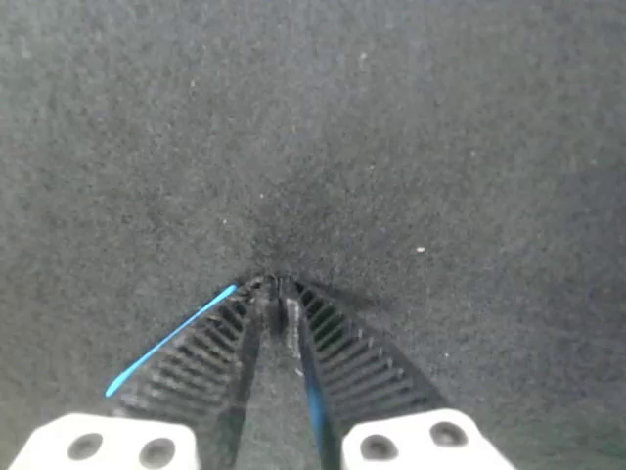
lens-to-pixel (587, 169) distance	0.110 m.
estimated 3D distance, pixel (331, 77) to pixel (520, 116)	0.046 m.
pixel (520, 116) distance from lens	0.107 m.
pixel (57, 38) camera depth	0.106 m.
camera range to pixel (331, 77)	0.106 m.
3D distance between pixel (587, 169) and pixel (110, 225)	0.124 m.
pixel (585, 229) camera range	0.115 m.
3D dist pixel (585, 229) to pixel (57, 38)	0.139 m.
